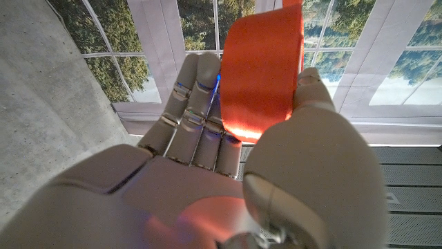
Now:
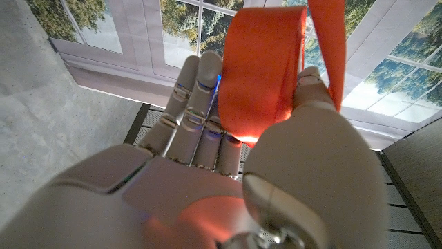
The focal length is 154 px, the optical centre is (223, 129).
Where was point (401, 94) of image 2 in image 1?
[439, 80]
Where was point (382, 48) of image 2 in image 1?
[396, 43]
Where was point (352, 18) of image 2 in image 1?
[354, 26]
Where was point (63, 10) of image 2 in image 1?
[121, 82]
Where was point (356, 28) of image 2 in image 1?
[361, 33]
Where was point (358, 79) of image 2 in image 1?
[381, 76]
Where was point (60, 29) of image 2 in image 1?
[118, 95]
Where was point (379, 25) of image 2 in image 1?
[385, 24]
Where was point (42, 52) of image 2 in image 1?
[106, 114]
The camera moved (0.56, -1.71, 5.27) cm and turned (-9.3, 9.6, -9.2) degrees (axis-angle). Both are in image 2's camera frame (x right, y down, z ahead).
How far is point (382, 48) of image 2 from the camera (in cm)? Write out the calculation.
Same point in image 1: (396, 43)
Lens distortion: small, but non-square pixels can throw off triangulation
Estimated depth ≈ 47.4 cm
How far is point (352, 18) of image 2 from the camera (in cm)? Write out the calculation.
Same point in image 1: (354, 26)
Lens distortion: small, but non-square pixels can throw off triangulation
Estimated depth ≈ 42.7 cm
